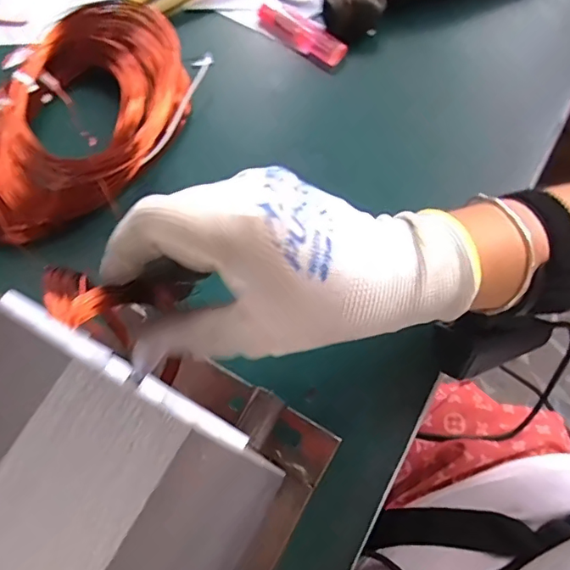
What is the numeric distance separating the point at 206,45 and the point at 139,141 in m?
0.105

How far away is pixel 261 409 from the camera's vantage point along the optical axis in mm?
277

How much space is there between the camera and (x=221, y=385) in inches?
11.40

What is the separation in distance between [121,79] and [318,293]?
11.16 inches

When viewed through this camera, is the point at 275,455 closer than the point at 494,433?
Yes

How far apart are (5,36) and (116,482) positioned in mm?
433

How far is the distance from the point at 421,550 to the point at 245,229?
0.954 feet

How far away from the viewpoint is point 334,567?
11.60 inches

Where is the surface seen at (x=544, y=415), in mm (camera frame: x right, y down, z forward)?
(233, 117, 459)

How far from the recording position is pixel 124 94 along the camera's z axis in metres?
0.393

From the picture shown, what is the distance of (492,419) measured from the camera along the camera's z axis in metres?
0.456

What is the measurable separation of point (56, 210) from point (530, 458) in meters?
0.416

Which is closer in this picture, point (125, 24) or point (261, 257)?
point (261, 257)

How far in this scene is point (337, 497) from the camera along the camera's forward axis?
0.310 meters

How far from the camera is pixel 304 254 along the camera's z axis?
197 millimetres

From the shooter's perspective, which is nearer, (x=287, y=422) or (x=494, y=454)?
(x=287, y=422)

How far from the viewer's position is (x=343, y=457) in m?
0.314

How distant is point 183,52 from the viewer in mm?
422

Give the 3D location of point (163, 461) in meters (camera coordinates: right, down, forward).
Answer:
(-0.035, 0.051, 0.147)

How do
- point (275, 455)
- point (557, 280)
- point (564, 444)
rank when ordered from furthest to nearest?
point (564, 444) → point (275, 455) → point (557, 280)

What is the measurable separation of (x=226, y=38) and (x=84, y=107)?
12.6 cm

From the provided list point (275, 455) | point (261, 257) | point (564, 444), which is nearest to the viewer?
point (261, 257)

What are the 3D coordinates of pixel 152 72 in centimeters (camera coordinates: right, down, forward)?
(-10.0, -16.0, 39.8)
